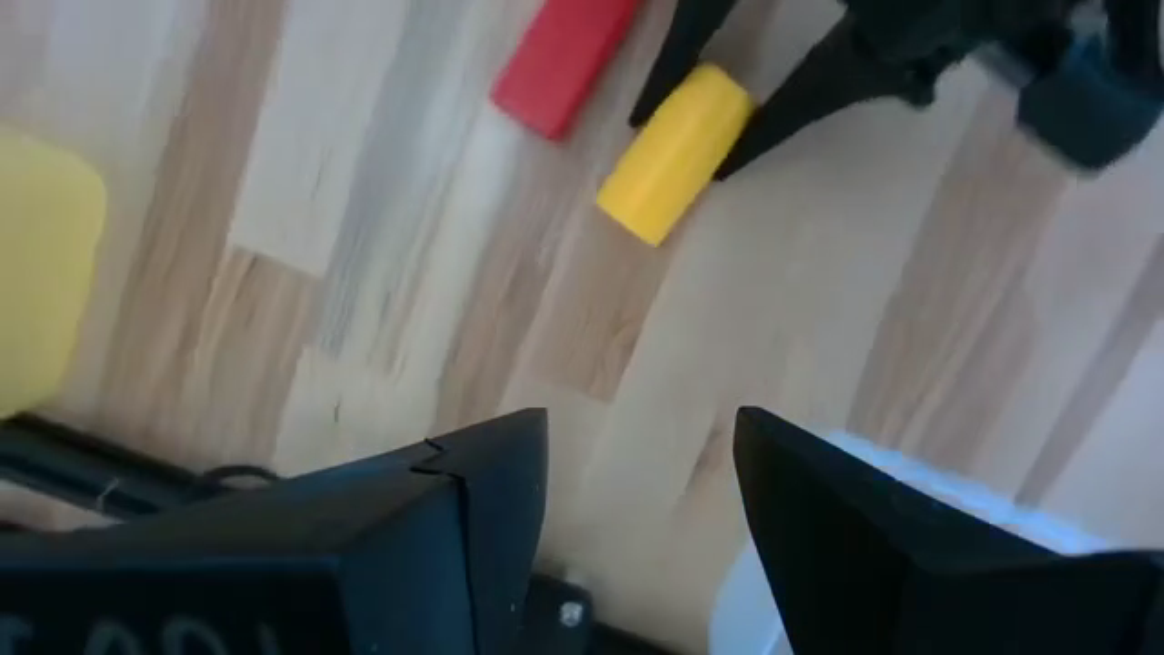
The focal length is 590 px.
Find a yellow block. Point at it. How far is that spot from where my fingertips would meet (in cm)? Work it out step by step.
Where the fingertips would meet: pixel (642, 437), depth ~ 11.0 cm
Yellow block: pixel (684, 142), depth ~ 20.4 cm
Ahead = object depth - fingertip depth = 20.4 - 11.0 = 9.4 cm
Right of the fingertips ~ 2.4 cm
Down from the fingertips ~ -8.5 cm
Total distance = sqrt(ahead**2 + right**2 + down**2) = sqrt(9.4**2 + 2.4**2 + (-8.5)**2) = 12.9 cm
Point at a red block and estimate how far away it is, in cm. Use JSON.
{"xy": [575, 33], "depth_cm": 21.5}
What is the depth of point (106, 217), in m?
0.244
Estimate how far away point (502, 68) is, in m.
0.231
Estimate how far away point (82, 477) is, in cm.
24.9
